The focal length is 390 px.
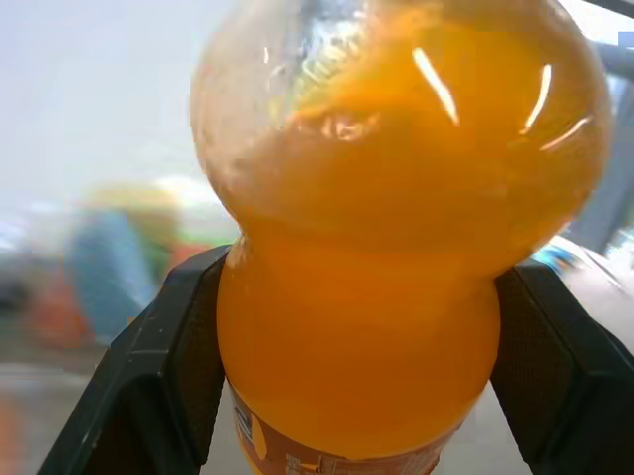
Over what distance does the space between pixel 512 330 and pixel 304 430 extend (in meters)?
0.043

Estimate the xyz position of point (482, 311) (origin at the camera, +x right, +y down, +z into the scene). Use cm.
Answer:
(3.0, 1.3, 7.0)

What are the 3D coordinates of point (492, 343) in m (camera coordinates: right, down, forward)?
(0.033, 0.020, 0.074)

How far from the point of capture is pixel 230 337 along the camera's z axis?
0.072m

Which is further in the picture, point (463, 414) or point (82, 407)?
point (463, 414)

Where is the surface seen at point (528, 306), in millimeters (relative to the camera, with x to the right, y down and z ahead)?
(37, 12, 68)

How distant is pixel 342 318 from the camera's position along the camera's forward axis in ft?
0.206

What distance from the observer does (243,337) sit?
70 mm

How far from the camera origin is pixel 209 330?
0.236 feet

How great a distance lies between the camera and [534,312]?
67 millimetres

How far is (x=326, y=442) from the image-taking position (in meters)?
0.069

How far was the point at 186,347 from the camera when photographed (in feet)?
0.204

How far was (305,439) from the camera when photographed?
0.070m

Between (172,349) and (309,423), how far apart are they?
0.028 m

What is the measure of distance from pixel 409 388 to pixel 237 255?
0.128 feet

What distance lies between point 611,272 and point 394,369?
2.456ft

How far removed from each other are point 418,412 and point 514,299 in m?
0.027

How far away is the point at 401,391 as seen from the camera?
0.220 ft

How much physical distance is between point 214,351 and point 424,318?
3.9 cm
